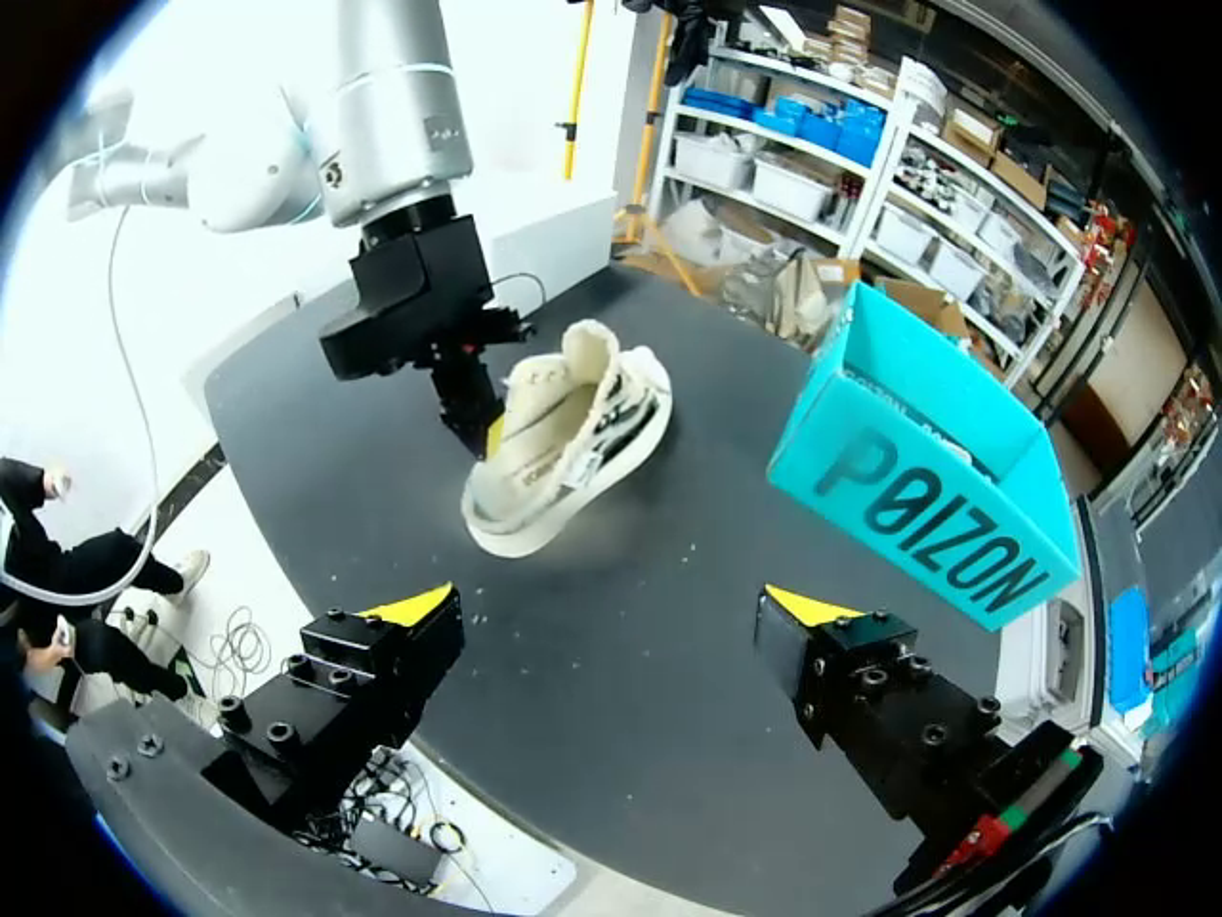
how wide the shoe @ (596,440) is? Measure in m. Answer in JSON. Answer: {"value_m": 0.123}
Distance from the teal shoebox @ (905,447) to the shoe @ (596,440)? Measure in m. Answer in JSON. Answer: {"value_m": 0.268}
